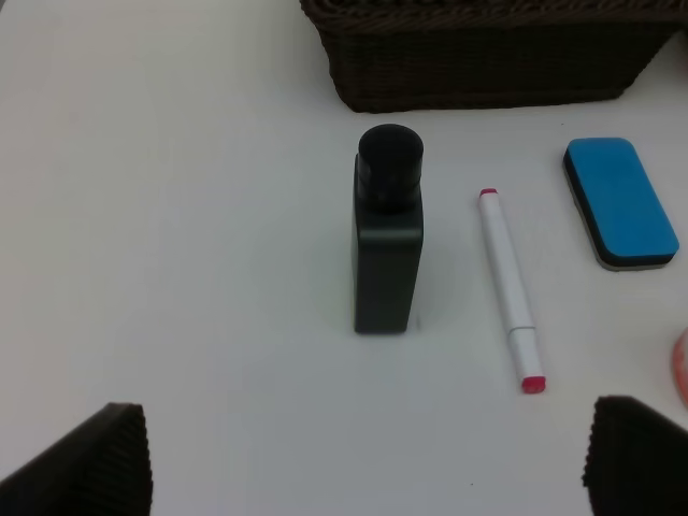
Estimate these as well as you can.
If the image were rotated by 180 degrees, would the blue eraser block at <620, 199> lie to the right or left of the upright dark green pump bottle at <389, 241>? left
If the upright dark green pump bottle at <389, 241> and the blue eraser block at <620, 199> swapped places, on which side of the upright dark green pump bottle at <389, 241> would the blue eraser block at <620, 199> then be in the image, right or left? left
